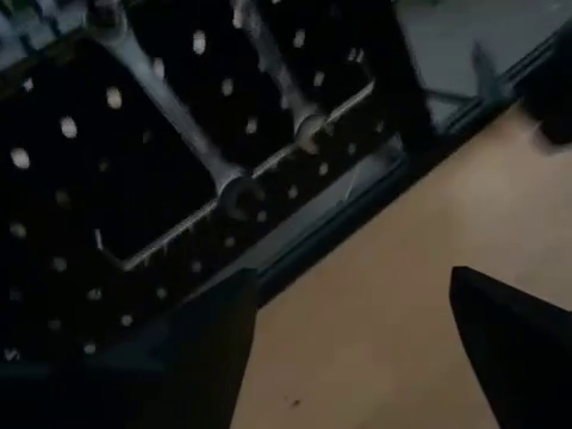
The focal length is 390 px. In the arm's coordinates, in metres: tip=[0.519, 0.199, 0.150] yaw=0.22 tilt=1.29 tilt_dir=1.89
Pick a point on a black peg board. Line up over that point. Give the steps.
Black peg board: at (41, 227)
Going straight down, the gripper lands: below the picture
Gap right in the picture ~ -0.197 m
Gap up in the picture ~ 0.113 m
Picture right, in the arm's axes = (cos(yaw), sin(yaw)) = (cos(0.22), sin(0.22)) = (0.976, 0.218)
Picture up, in the arm's axes = (-sin(yaw), cos(yaw)) = (-0.218, 0.976)
Move = gap right * picture right + gap up * picture up = -0.197 * (0.976, 0.218) + 0.113 * (-0.218, 0.976) = (-0.217, 0.067) m
Target = tip + move = (0.519, 0.199) + (-0.217, 0.067) = (0.302, 0.266) m
Distance to move = sqrt((-0.217)**2 + 0.067**2) = 0.227 m
Lined up before moving (within 0.02 m)? 0.227 >= 0.02, so no
